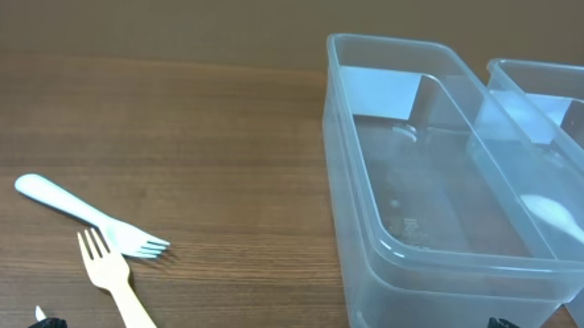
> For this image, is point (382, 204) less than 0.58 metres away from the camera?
yep
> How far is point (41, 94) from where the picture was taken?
0.48 metres
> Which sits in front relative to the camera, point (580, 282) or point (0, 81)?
point (580, 282)
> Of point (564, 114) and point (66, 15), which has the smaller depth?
point (564, 114)
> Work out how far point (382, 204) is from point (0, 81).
0.46 metres
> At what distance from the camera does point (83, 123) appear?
0.45 metres
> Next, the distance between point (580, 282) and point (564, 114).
0.31 metres
